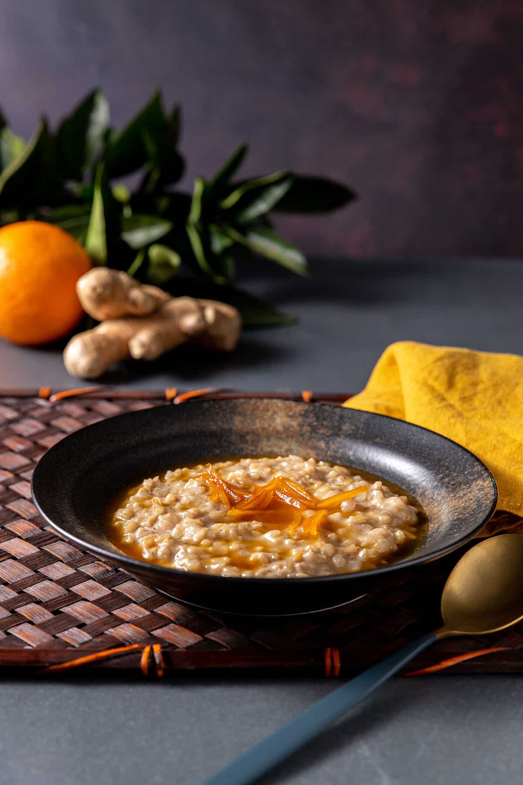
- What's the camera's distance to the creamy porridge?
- 64.3 centimeters.
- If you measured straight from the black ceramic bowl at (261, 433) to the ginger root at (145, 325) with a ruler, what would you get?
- 26.5 centimeters.
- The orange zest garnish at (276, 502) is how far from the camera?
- 65.4 centimeters.
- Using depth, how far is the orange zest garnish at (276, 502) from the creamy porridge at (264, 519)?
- 1.4 centimeters.
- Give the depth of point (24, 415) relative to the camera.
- 83.3 centimeters.
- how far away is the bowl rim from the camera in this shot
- 54.6 centimeters.
